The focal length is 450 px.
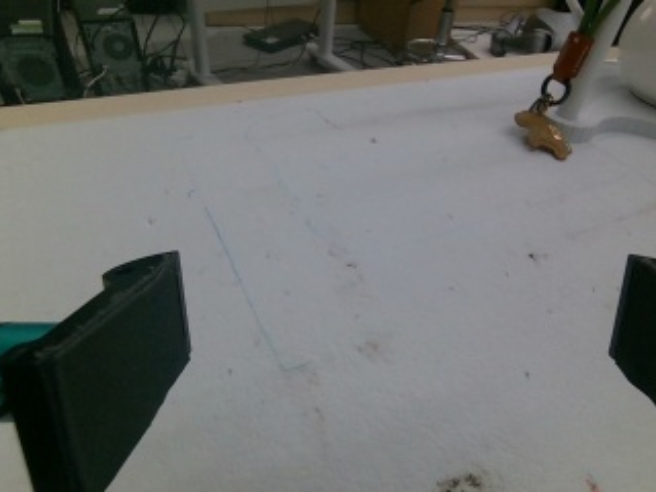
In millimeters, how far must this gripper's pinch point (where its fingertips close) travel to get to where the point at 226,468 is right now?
111

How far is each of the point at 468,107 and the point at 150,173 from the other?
11.37 inches

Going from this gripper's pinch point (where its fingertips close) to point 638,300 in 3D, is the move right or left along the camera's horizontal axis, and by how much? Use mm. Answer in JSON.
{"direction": "right", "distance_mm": 41}

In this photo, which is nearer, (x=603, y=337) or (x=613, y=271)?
(x=603, y=337)

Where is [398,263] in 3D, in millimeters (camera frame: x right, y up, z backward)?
(41, -10, -257)

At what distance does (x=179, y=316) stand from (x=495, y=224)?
251 millimetres

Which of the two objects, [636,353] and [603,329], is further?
[603,329]

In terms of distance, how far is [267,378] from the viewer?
7.84 inches

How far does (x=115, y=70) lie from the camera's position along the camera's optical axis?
1.464 metres

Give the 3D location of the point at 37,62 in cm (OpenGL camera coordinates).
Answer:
(-77.7, 49.3, -123.5)

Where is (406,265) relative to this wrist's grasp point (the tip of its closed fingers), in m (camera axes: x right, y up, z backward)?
(0.029, -0.004, -0.143)

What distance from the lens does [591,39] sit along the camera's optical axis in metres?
0.340

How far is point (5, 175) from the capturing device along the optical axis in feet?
0.956

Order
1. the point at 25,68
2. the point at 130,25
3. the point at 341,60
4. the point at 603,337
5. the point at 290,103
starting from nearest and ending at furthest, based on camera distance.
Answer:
the point at 603,337
the point at 290,103
the point at 25,68
the point at 130,25
the point at 341,60

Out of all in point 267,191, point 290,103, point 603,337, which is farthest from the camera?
point 290,103

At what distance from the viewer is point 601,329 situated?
0.230m

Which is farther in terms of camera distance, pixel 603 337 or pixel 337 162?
pixel 337 162

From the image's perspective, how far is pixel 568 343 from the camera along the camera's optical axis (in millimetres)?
222

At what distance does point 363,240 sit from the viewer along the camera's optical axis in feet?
0.884

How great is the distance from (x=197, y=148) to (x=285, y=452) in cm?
23.0

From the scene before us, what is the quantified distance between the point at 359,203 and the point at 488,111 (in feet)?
0.674

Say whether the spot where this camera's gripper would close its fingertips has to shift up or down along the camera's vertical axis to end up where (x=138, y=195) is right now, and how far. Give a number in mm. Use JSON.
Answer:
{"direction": "up", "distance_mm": 39}

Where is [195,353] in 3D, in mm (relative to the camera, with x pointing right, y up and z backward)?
(-60, -49, -206)

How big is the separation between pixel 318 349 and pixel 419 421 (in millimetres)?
56

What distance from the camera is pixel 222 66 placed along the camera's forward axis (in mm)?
1962

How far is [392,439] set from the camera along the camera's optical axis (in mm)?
181

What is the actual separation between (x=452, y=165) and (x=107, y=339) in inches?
12.36
